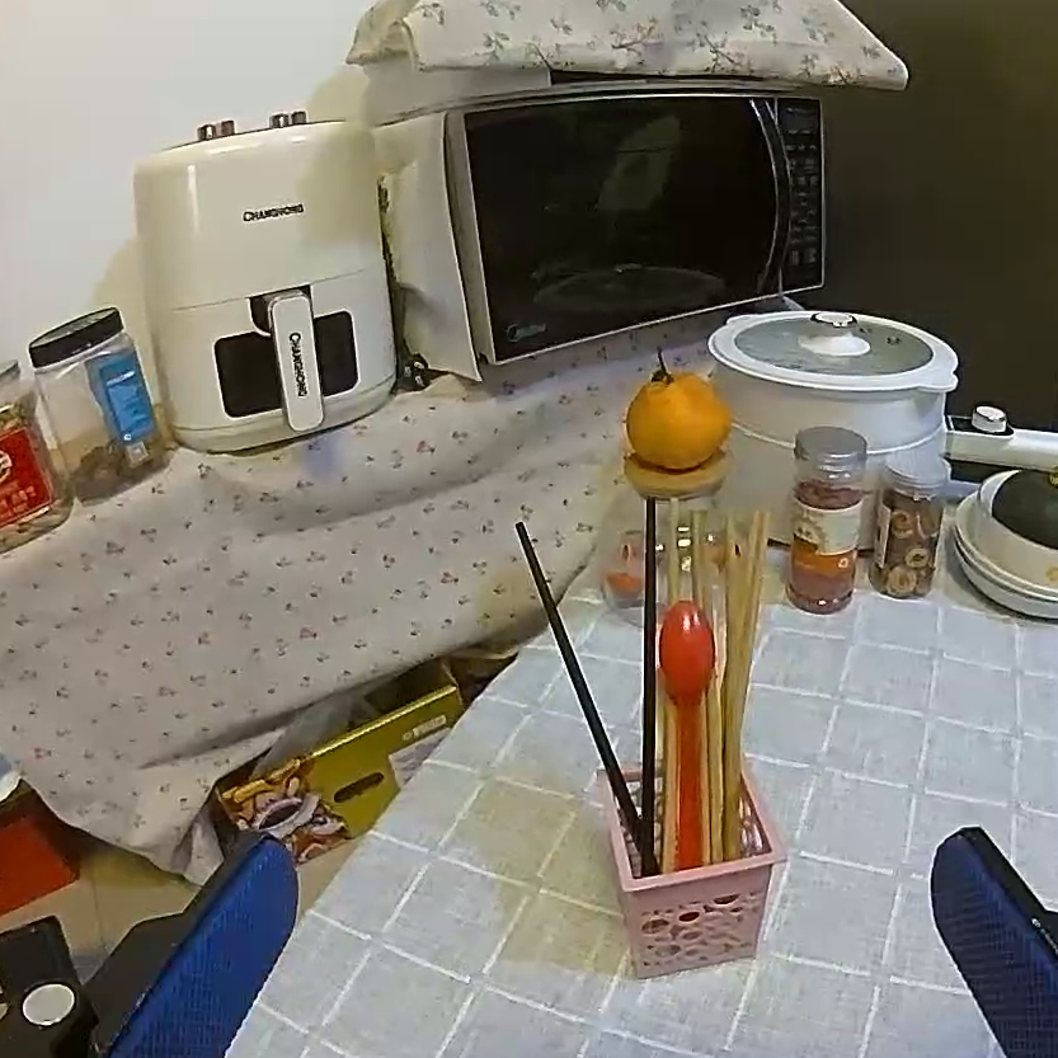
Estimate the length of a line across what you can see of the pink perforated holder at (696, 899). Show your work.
Real span ~ 7.6 cm
Opposite edges: (619, 886), (782, 859)
Apparent span = sqrt((782 - 619)**2 + (886 - 859)**2) = 165 px
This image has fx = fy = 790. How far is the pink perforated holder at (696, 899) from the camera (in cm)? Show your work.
Distance = focal length * real span / apparent span = 790 * 7.6 / 165 = 36.4 cm
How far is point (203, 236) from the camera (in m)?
0.537
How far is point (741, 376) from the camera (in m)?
0.655
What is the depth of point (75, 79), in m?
0.537
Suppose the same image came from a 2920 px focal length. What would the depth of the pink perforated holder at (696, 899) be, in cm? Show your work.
Distance = focal length * real span / apparent span = 2920 * 7.6 / 165 = 134.5 cm
